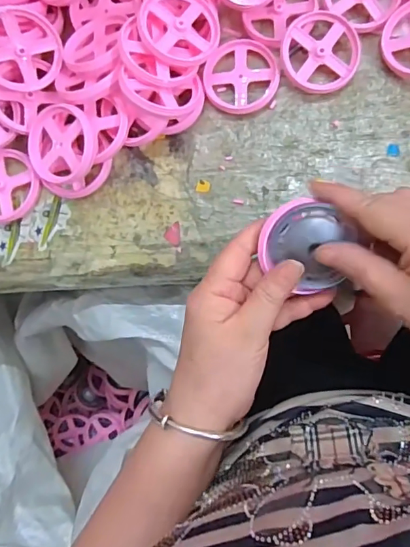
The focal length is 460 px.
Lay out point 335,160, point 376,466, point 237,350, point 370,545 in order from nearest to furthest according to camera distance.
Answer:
point 370,545, point 376,466, point 237,350, point 335,160

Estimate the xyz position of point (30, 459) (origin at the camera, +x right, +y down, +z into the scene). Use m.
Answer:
(-0.190, 0.201, 0.559)

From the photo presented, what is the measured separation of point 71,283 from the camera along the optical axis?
402 mm

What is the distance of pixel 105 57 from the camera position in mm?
361

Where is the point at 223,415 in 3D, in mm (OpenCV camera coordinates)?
(13, 84, 288)

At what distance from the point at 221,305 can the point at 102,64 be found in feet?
0.74

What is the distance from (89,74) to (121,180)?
0.296ft

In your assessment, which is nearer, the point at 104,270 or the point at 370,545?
the point at 370,545

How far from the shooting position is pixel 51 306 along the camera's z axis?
1.571 ft

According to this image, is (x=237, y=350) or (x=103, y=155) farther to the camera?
(x=103, y=155)

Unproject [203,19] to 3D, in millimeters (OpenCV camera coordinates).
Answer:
(-2, -214, 362)

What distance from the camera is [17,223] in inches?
16.37

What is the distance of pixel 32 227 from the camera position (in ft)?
1.36

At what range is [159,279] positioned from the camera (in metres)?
0.39

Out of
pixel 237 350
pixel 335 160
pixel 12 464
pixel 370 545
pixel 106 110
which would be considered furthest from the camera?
pixel 12 464

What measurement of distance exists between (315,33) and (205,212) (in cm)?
18.3

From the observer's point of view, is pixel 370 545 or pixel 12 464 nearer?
pixel 370 545

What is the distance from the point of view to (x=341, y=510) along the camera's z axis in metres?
0.23

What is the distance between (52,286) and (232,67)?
0.24 m

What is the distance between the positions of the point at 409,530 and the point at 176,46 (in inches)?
13.59

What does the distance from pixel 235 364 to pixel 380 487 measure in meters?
0.10

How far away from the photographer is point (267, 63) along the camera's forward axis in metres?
0.37

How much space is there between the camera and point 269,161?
14.53 inches
